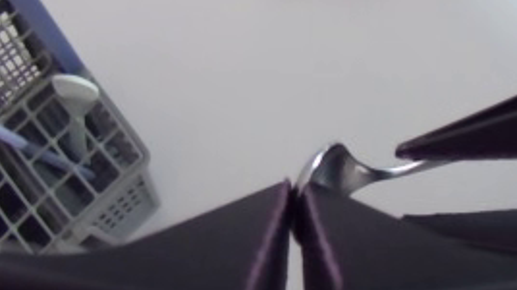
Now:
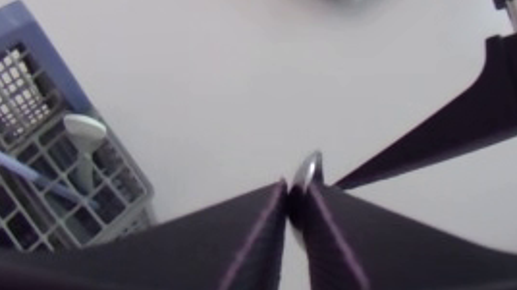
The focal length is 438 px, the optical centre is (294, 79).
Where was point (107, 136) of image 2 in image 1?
[99, 98]
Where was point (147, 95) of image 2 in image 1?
[145, 58]
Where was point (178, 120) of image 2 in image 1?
[177, 84]
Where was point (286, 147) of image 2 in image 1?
[290, 111]
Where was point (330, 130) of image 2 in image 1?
[336, 93]
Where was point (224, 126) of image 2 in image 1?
[226, 89]
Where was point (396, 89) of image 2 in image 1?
[404, 51]
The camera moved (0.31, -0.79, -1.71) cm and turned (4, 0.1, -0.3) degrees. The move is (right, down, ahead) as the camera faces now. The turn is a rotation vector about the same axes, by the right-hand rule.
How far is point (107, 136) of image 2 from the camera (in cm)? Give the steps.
Match in image 1: (99, 98)
Lens distortion: too large to triangulate
Estimated depth ≈ 22.5 cm
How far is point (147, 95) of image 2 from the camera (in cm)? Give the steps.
Match in image 1: (145, 58)
Lens distortion: too large to triangulate
Estimated depth ≈ 37.3 cm
